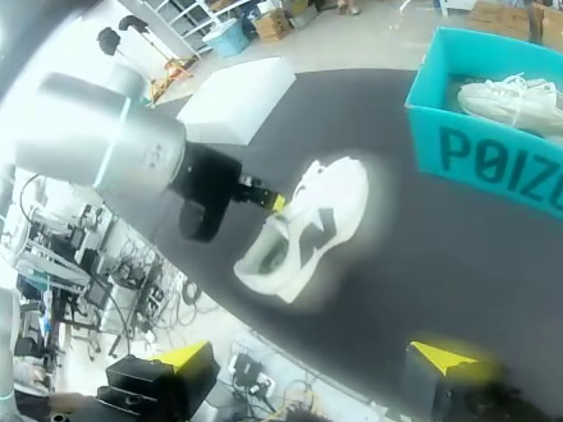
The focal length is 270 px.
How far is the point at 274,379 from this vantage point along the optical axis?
102.8 centimetres

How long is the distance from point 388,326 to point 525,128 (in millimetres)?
440

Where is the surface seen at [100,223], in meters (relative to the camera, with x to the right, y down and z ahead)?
(-2.525, 0.070, 3.147)

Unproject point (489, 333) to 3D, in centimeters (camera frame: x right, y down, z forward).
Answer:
(29.2, 16.5, 26.8)

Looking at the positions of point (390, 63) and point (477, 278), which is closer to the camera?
point (477, 278)

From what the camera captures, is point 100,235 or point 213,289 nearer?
point 213,289

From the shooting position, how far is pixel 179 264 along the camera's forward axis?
67.5 cm

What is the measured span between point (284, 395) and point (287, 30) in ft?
12.517

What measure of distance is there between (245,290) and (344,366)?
9.83 inches

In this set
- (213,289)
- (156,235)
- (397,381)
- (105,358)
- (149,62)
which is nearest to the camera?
(397,381)

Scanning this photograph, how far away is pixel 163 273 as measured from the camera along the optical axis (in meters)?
1.961

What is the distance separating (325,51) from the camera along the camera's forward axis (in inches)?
92.52

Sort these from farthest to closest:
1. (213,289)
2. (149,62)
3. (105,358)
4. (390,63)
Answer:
(149,62) > (105,358) > (390,63) > (213,289)

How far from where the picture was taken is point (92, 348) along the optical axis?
88.54 inches

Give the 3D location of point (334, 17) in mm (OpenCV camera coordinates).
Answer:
(569, -2520, 2766)

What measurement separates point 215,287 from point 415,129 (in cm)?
50.0

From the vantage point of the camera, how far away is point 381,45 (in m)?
2.008

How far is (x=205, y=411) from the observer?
90.1 centimetres

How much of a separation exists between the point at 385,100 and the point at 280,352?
1.055 meters

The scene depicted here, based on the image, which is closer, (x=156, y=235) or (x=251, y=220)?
(x=251, y=220)

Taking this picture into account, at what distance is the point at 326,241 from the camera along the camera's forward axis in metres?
0.452

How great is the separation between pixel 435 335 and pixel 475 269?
119mm

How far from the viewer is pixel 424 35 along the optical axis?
1.836m
